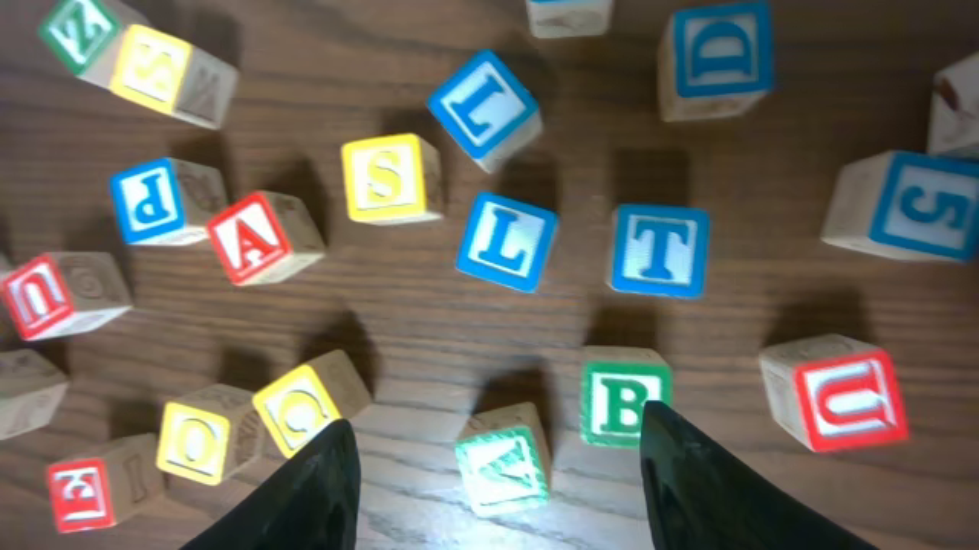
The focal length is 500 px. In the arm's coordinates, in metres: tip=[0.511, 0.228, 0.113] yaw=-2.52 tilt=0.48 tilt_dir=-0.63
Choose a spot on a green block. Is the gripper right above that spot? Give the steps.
Green block: at (627, 379)
Spot straight below the gripper: (530, 363)
Error right in the picture ≈ 0.036 m
Error up in the picture ≈ 0.000 m
Picture right, in the arm's axes = (cos(yaw), sin(yaw)) = (cos(-2.52), sin(-2.52)) = (-0.813, -0.582)
Picture up, in the arm's axes = (-sin(yaw), cos(yaw)) = (0.582, -0.813)
Move = error right × picture right + error up × picture up = 0.036 × (-0.813, -0.582) + 0.000 × (0.582, -0.813) = (-0.029, -0.021) m
New position = tip + move = (0.511, 0.228) + (-0.029, -0.021) = (0.482, 0.207) m
Length of the move = √((-0.029)² + (-0.021)²) = 0.036 m
Lined up (within 0.02 m)? 0.036 ≥ 0.02, so no
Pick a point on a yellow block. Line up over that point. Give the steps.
Yellow block: at (155, 54)
Spot straight below the gripper: (530, 363)
Error right in the picture ≈ -0.149 m
Error up in the picture ≈ 0.127 m
Picture right, in the arm's axes = (cos(yaw), sin(yaw)) = (cos(-2.52), sin(-2.52)) = (-0.813, -0.582)
Picture up, in the arm's axes = (-sin(yaw), cos(yaw)) = (0.582, -0.813)
Move = error right × picture right + error up × picture up = -0.149 × (-0.813, -0.582) + 0.127 × (0.582, -0.813) = (0.195, -0.017) m
New position = tip + move = (0.511, 0.228) + (0.195, -0.017) = (0.706, 0.211) m
Length of the move = √(0.195² + (-0.017)²) = 0.196 m
Lined up already (within 0.02 m)? 0.196 ≥ 0.02, so no
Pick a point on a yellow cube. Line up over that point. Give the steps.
Yellow cube: at (392, 170)
Spot straight below the gripper: (530, 363)
Error right in the picture ≈ -0.049 m
Error up in the picture ≈ 0.076 m
Picture right, in the arm's axes = (cos(yaw), sin(yaw)) = (cos(-2.52), sin(-2.52)) = (-0.813, -0.582)
Picture up, in the arm's axes = (-sin(yaw), cos(yaw)) = (0.582, -0.813)
Move = error right × picture right + error up × picture up = -0.049 × (-0.813, -0.582) + 0.076 × (0.582, -0.813) = (0.084, -0.033) m
New position = tip + move = (0.511, 0.228) + (0.084, -0.033) = (0.595, 0.195) m
Length of the move = √(0.084² + (-0.033)²) = 0.090 m
Lined up already (within 0.02 m)? 0.090 ≥ 0.02, so no
